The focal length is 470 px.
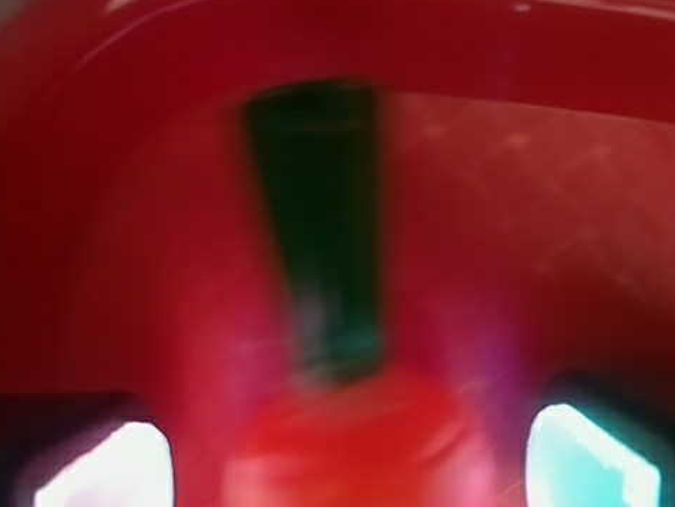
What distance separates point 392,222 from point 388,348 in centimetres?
2.2

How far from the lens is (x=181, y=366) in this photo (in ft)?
0.28

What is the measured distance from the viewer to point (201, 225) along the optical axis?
8.4 centimetres

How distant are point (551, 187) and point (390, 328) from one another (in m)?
0.04

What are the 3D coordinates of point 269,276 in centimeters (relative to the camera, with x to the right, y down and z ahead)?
(-1.2, 0.4, 8.4)

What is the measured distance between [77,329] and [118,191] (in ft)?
0.09

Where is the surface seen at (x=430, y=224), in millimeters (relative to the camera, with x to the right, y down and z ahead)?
(16, -5, 83)

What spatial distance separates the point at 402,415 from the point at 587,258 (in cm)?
4.3

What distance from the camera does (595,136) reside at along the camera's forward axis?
3.19 inches

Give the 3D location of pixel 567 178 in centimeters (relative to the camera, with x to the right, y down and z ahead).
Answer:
(4.0, -1.3, 8.2)

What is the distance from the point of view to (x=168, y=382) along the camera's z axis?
8.6 centimetres

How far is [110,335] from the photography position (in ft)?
0.28

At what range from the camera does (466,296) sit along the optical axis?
8.4cm

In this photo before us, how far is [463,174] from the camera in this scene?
0.08 m

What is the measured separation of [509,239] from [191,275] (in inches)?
2.25

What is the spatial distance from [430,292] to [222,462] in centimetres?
5.0

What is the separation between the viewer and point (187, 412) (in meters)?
0.09

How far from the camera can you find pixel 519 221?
8.2cm
